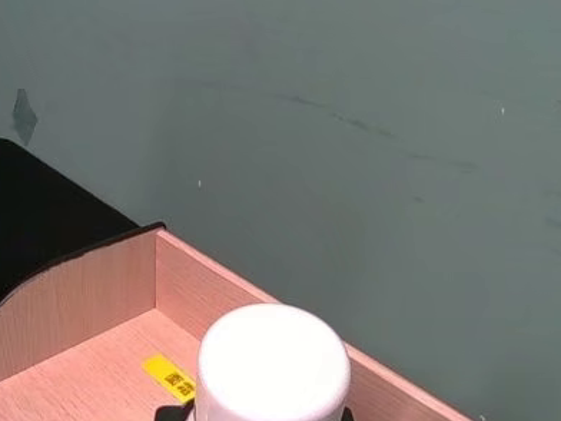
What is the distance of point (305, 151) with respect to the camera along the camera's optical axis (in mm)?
420

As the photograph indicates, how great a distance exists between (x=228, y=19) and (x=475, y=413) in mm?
334

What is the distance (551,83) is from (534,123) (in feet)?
0.071

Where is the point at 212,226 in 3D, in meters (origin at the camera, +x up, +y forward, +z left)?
(-0.016, 0.517, 0.063)

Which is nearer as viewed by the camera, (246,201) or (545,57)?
(545,57)

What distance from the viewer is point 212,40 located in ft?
1.479

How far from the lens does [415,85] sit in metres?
0.351

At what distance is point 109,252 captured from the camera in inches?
11.31

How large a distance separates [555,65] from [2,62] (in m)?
0.654

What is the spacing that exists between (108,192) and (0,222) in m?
0.120

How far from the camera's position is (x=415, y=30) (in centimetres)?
34.1

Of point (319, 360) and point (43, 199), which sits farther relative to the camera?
point (43, 199)

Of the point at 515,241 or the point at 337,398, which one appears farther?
the point at 515,241

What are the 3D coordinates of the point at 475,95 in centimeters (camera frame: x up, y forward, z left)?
(6.4, 32.9, -10.8)

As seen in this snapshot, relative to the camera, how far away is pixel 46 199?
613mm

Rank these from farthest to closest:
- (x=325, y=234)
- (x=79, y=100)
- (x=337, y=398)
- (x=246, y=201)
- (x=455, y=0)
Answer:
(x=79, y=100), (x=246, y=201), (x=325, y=234), (x=455, y=0), (x=337, y=398)

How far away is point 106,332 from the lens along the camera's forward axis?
0.305 meters

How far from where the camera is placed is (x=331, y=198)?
1.369ft

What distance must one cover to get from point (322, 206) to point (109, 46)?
278 mm

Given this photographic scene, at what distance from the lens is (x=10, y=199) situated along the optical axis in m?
0.603

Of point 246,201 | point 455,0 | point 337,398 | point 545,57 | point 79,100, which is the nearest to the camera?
point 337,398

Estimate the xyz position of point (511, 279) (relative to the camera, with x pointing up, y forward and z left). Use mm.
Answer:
(-42, 345, -136)

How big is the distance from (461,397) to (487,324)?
63 millimetres
